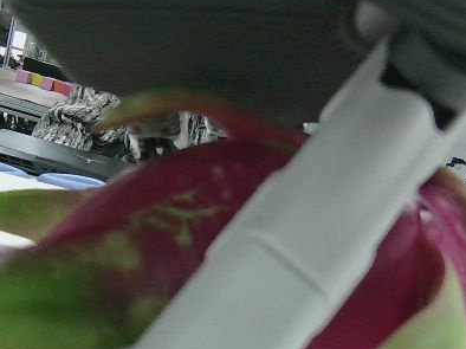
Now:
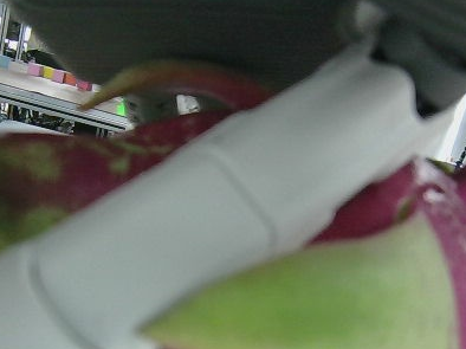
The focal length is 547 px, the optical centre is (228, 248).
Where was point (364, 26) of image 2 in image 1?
on the gripper
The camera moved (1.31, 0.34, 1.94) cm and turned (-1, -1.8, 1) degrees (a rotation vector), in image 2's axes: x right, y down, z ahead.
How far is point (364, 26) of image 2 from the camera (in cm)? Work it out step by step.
Match in image 1: it moves with the camera, so can't triangulate
Depth ≈ 7.5 cm
